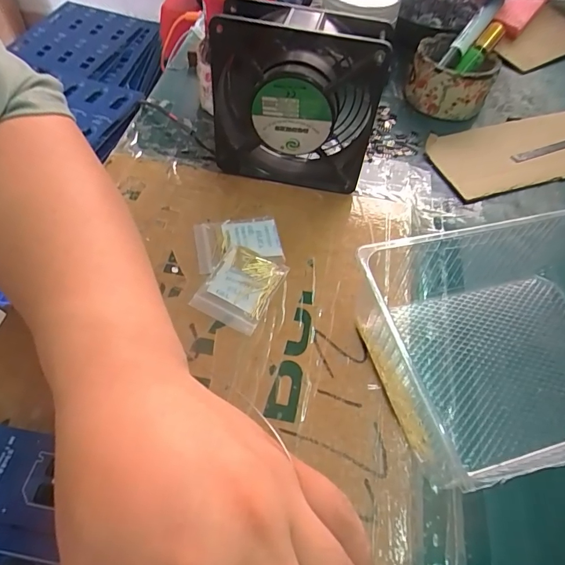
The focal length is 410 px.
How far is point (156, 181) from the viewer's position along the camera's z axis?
1.130ft

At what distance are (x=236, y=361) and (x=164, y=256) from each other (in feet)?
0.32

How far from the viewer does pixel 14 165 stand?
0.22m

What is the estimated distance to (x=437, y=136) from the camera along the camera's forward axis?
0.40m

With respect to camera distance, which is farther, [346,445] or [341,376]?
[341,376]

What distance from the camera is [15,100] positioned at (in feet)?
0.79

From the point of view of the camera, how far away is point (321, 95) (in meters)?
0.29

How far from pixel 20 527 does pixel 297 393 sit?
14.8cm

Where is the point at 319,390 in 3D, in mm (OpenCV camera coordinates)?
(22, 65, 249)

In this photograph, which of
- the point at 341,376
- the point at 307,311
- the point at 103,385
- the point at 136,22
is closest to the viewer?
the point at 103,385

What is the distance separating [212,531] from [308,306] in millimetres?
173

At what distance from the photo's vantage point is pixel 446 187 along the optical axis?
0.36m

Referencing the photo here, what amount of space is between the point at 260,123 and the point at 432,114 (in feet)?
0.67

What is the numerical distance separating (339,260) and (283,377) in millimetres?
101

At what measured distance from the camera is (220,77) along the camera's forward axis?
0.971 feet

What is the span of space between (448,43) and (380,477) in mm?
417

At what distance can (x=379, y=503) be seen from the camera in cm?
21.6

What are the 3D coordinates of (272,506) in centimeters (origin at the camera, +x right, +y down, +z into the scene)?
(-0.3, 7.4, 13.7)

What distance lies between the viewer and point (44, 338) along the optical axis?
7.26 inches

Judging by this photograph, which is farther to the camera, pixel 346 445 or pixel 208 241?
pixel 208 241

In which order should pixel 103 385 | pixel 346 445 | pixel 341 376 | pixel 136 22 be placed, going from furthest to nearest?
pixel 136 22, pixel 341 376, pixel 346 445, pixel 103 385

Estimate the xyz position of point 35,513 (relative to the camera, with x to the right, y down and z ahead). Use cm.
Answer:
(-11.4, 10.6, 19.0)

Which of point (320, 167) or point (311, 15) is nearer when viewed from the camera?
point (311, 15)
